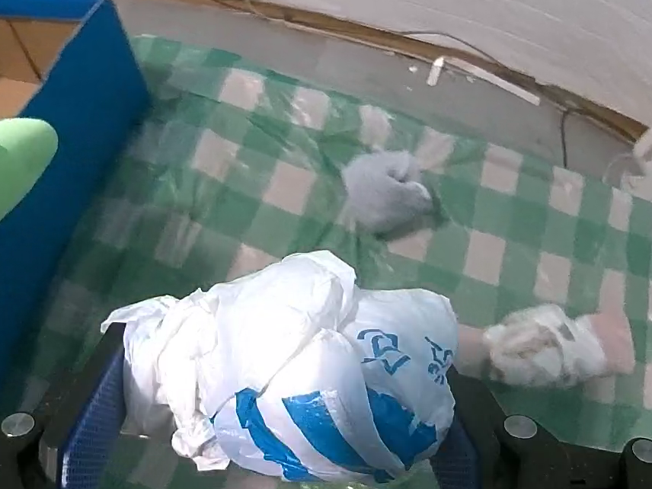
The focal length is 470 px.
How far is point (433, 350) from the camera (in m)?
0.084
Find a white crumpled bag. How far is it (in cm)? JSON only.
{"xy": [548, 346], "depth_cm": 24.1}
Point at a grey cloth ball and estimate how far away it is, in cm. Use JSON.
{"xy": [388, 193], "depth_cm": 27.8}
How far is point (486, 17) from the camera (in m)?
0.740
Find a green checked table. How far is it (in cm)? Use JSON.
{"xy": [555, 254], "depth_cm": 30.5}
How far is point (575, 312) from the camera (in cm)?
28.9
